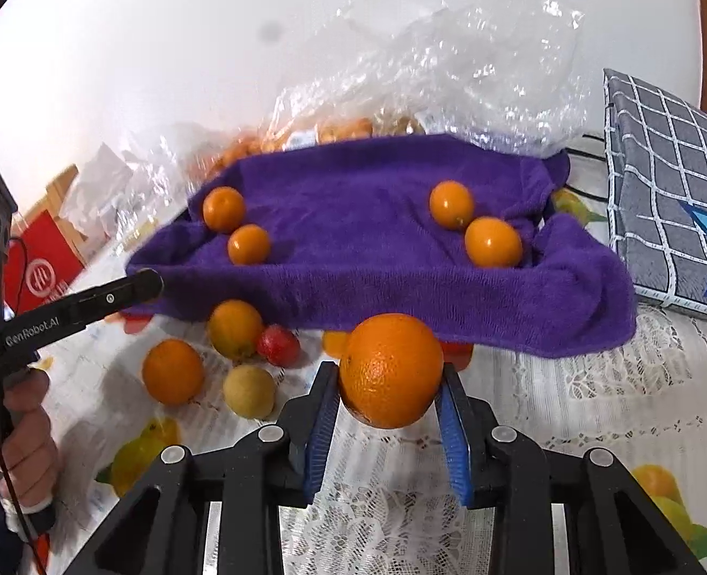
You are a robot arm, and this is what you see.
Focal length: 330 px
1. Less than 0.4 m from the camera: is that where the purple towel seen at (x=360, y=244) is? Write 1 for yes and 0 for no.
1
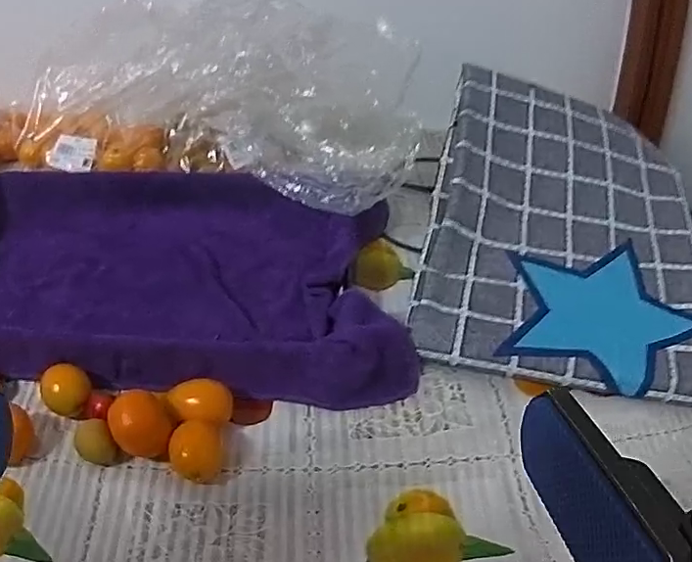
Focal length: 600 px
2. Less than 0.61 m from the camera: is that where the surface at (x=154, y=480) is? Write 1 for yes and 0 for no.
1
